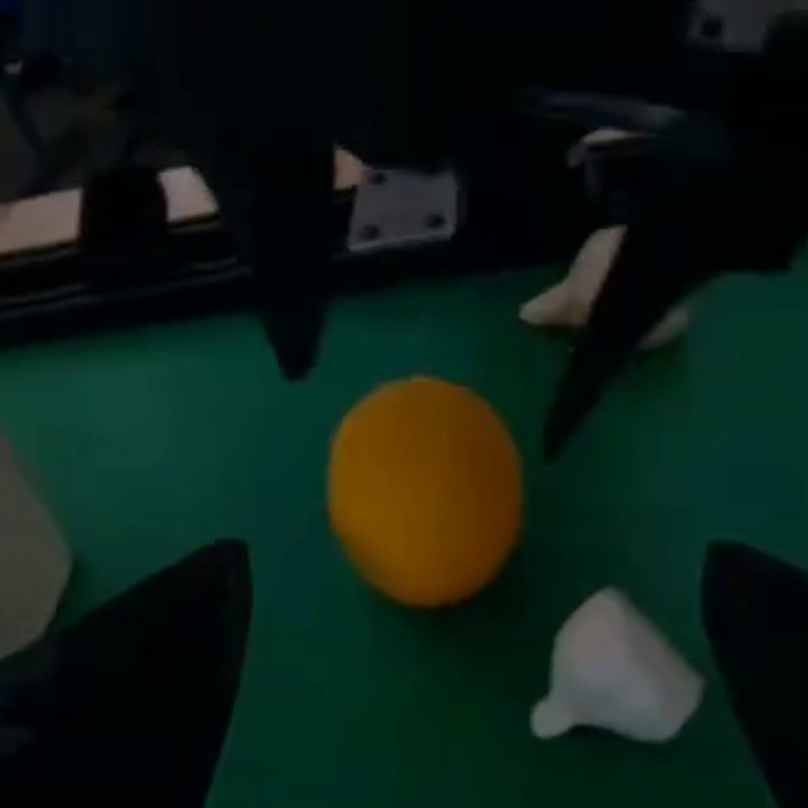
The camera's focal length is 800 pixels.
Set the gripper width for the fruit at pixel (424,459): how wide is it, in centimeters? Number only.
5.2
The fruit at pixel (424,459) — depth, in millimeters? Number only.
210
